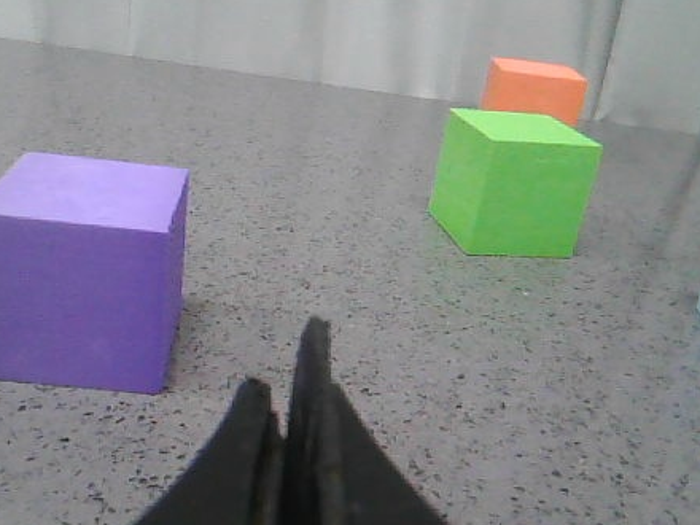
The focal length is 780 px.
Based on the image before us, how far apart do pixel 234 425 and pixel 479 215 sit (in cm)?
30.8

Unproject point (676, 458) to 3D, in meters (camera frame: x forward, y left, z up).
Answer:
(0.272, -0.109, -0.066)

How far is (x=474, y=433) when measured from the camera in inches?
10.48

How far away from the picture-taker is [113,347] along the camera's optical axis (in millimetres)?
249

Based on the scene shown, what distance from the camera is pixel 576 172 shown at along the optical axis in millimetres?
401

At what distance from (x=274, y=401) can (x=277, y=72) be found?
0.527m

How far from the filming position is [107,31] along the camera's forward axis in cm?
72.4

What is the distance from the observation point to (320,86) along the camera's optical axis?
2.393 feet

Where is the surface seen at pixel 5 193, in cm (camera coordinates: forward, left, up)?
(24.3, 11.0, 2.2)

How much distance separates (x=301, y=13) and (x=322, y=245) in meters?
0.395

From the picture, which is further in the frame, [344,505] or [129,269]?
[129,269]

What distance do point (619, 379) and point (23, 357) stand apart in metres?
0.222

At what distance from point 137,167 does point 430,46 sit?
50.0 centimetres

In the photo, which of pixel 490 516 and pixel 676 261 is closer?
pixel 490 516

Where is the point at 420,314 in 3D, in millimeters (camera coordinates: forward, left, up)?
(339, -30, -22)

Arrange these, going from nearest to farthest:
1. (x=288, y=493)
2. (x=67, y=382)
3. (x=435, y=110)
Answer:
1. (x=288, y=493)
2. (x=67, y=382)
3. (x=435, y=110)

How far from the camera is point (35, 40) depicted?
72.9 cm

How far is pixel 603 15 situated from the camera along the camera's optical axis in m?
0.720

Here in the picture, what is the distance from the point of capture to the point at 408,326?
32.7 centimetres

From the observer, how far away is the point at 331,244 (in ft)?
1.296

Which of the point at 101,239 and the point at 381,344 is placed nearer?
the point at 101,239

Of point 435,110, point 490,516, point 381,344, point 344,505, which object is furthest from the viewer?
point 435,110

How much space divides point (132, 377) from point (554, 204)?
0.793 ft
